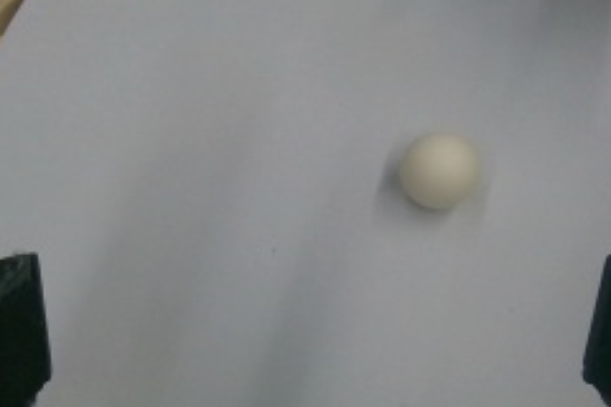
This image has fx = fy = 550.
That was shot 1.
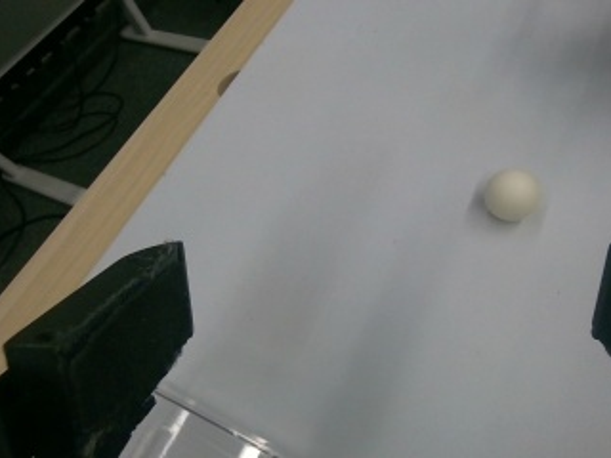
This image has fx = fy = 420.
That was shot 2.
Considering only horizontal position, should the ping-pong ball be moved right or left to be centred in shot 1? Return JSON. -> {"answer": "left"}
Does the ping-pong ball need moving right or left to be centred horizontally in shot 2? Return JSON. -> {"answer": "left"}
